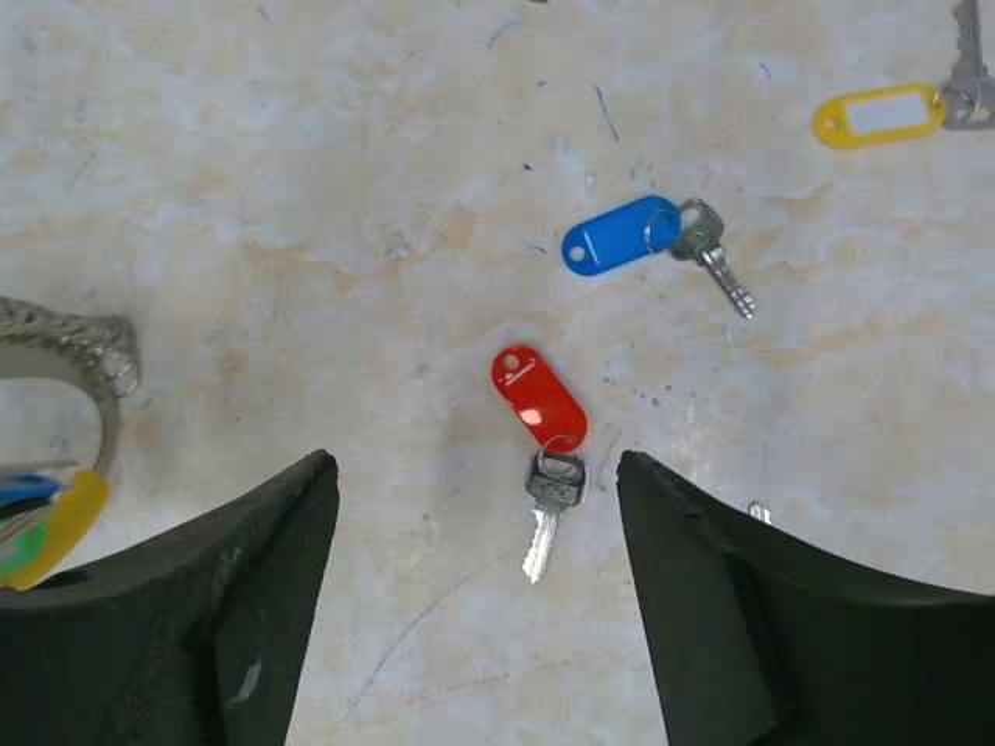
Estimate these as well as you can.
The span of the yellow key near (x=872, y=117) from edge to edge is 21 mm.
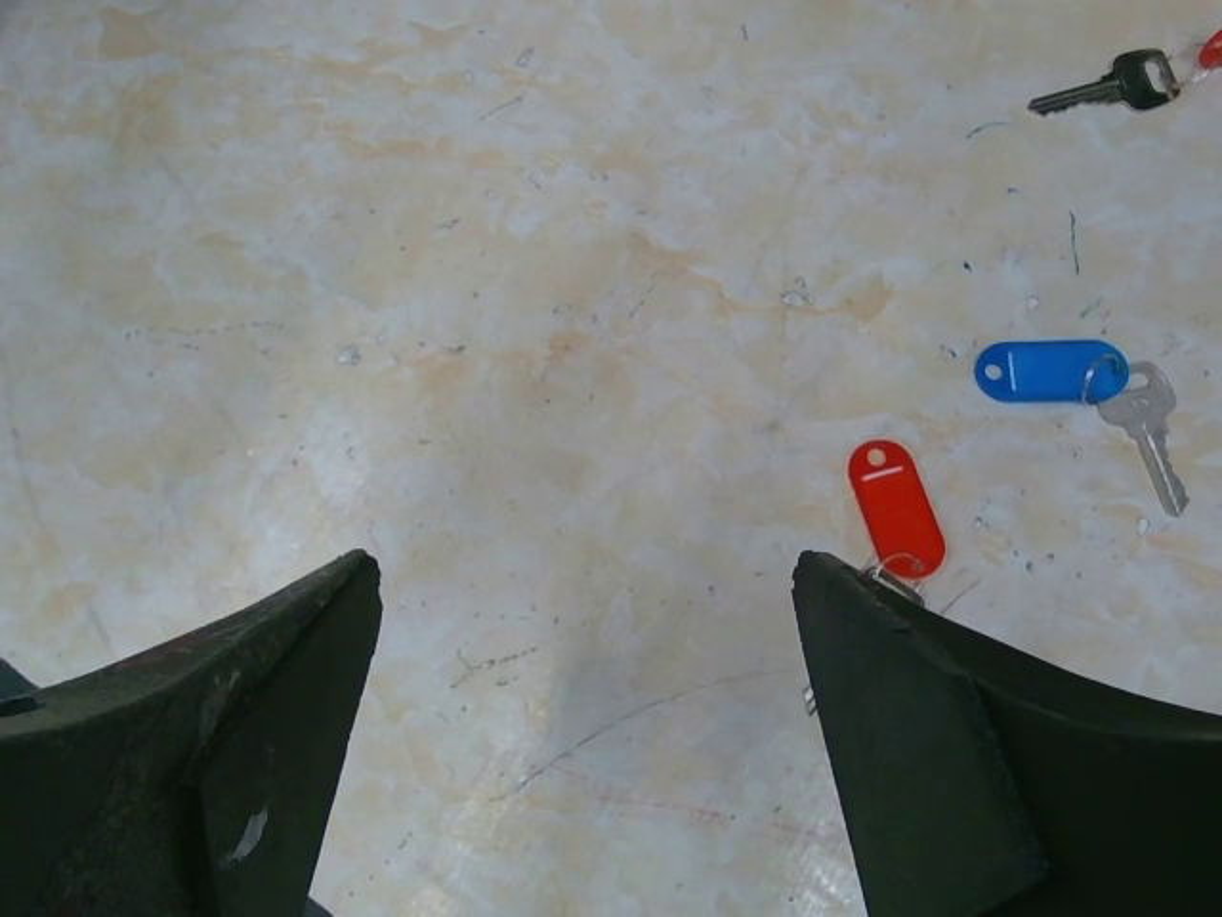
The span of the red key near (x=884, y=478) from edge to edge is 22 mm.
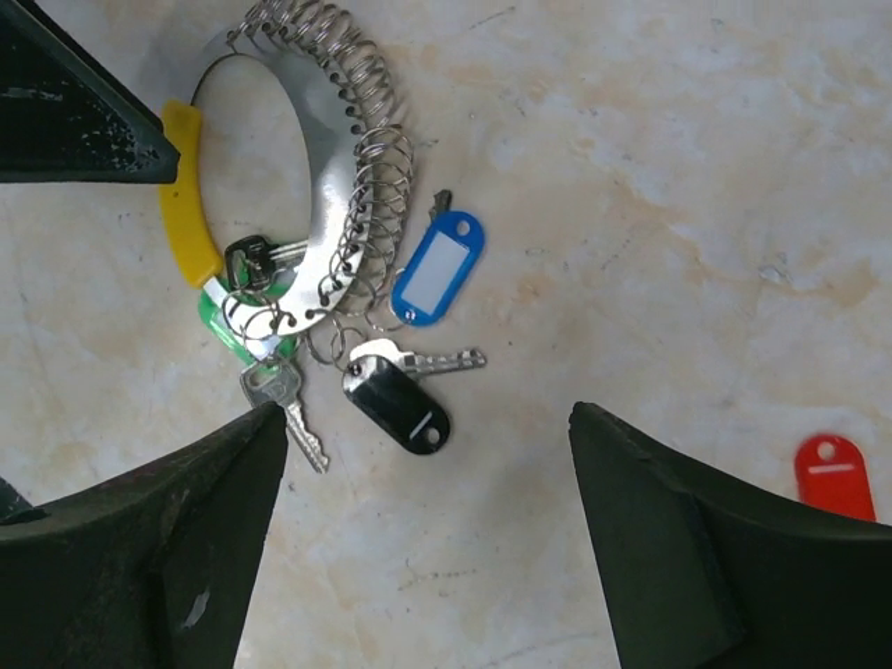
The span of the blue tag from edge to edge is 22 mm.
